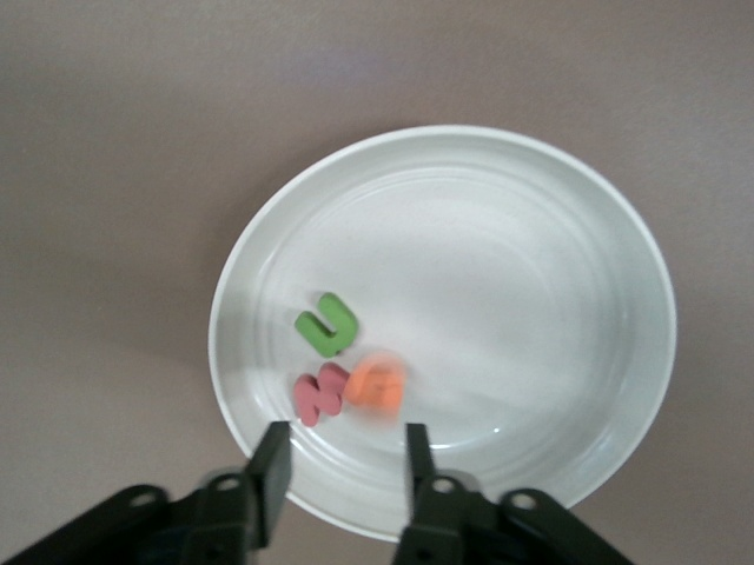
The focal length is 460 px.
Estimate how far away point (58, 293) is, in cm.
21.8
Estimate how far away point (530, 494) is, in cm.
10.8
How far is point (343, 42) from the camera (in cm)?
18.1
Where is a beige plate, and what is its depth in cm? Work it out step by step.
Pixel: (529, 296)
Edge pixels: (211, 373), (671, 281)
Size in the image = √((671 - 211)² + (373 - 281)²) = 469 px
True size ≈ 19.4 cm
Distance from the camera = focal length × true size / size in the image = 460 × 19.4 / 469 = 19.0 cm
